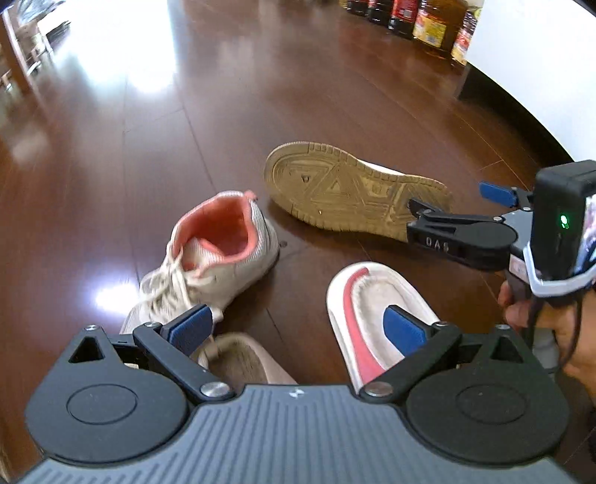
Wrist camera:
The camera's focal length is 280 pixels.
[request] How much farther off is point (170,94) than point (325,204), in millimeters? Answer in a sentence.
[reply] Point (170,94) sits deeper in the scene than point (325,204), by 173 mm.
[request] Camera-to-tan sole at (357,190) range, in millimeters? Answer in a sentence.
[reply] The picture puts the tan sole at (357,190) at a depth of 282 mm.
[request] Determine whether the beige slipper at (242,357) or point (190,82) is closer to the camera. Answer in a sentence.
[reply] Weighing the beige slipper at (242,357) against point (190,82) for camera distance, the nearer is the beige slipper at (242,357).
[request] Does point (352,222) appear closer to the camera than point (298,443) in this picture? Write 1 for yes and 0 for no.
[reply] 0
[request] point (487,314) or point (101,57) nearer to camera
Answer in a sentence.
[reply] When point (487,314) and point (101,57) are compared by distance to the camera, the closer is point (487,314).
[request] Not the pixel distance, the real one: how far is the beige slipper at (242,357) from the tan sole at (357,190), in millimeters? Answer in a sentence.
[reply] The beige slipper at (242,357) and the tan sole at (357,190) are 205 mm apart.
